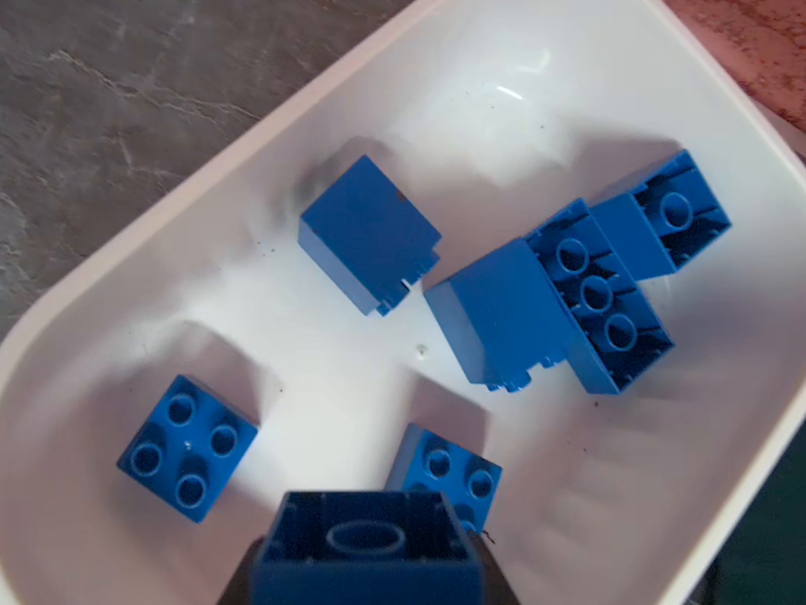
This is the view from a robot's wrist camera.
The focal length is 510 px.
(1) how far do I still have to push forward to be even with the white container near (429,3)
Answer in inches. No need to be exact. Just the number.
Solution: 4
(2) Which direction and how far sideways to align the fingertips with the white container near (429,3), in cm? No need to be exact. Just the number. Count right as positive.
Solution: +2
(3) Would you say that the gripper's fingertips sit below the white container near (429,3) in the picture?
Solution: yes
